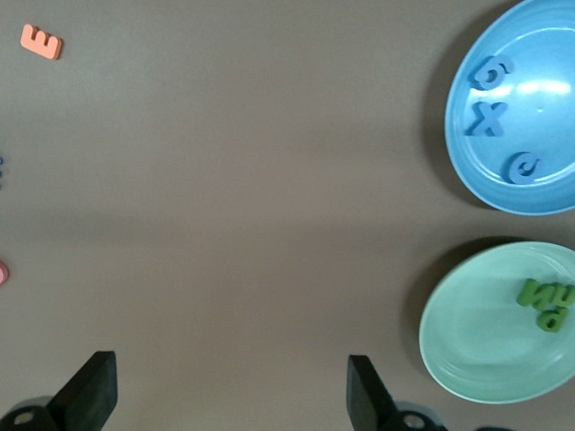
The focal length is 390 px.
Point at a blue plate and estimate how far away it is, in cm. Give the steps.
Position in the image: (511, 113)
Endpoints: (511, 8), (511, 211)
Apparent size = 211 - 8 = 203 px
Real size ≈ 18.0 cm
Depth = focal length * real size / apparent size = 390 * 18.0 / 203 = 34.6 cm
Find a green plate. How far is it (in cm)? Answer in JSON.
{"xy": [487, 351], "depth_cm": 44.8}
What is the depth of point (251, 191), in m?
0.400
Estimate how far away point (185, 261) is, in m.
0.424
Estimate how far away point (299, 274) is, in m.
0.428
